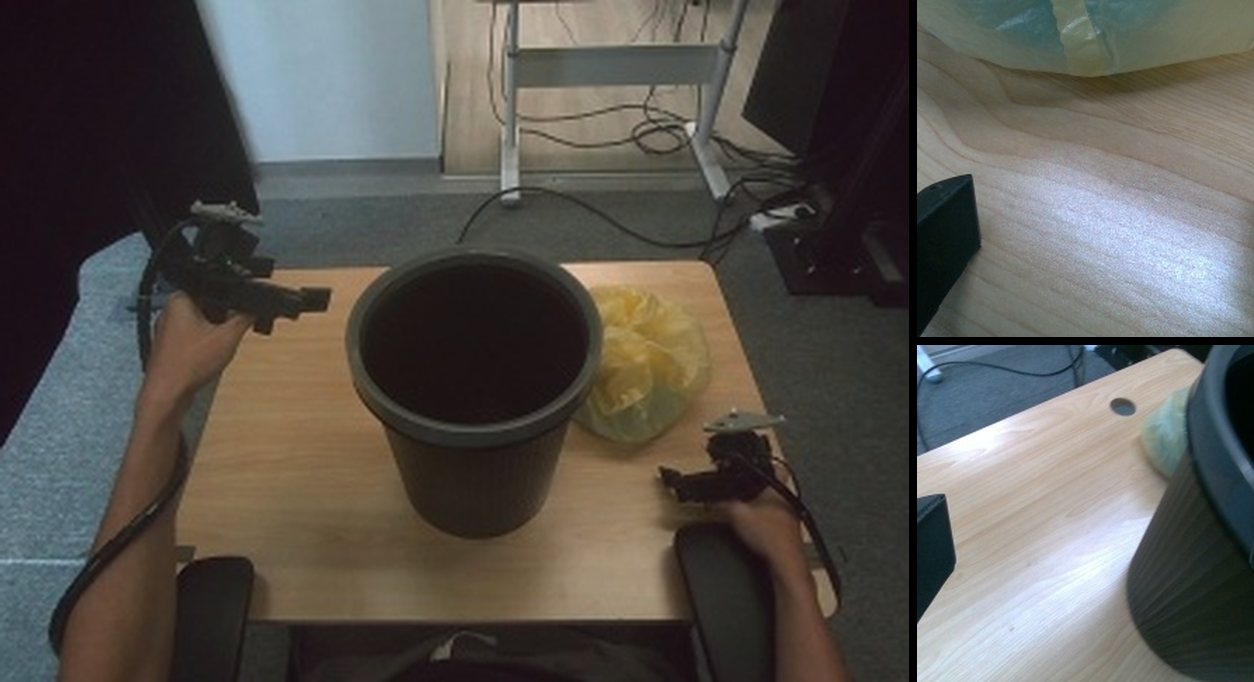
As for the surface at (964, 39) and the surface at (928, 193), the farther away is the surface at (964, 39).
In camera coordinates, the bag at (1104, 33) has a depth of 10.4 cm.
Between the surface at (1133, 110) and the surface at (1114, 280), the one that comes first in depth is the surface at (1114, 280).
